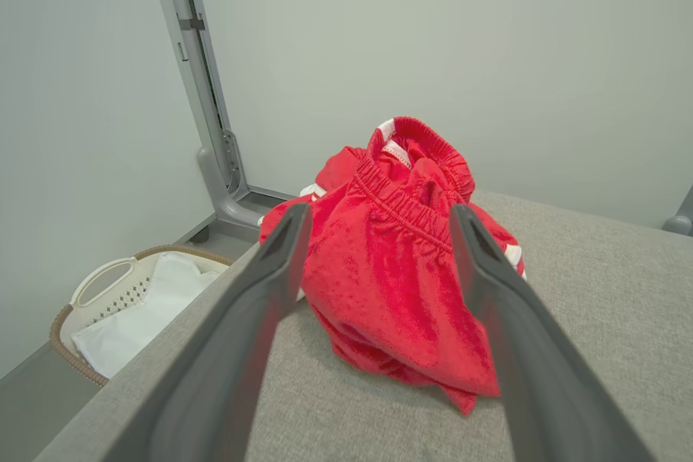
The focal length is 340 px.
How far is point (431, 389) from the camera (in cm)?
20.7
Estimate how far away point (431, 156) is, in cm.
27.5
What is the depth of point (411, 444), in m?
0.183
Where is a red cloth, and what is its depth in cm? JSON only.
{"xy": [380, 286], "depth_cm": 18.9}
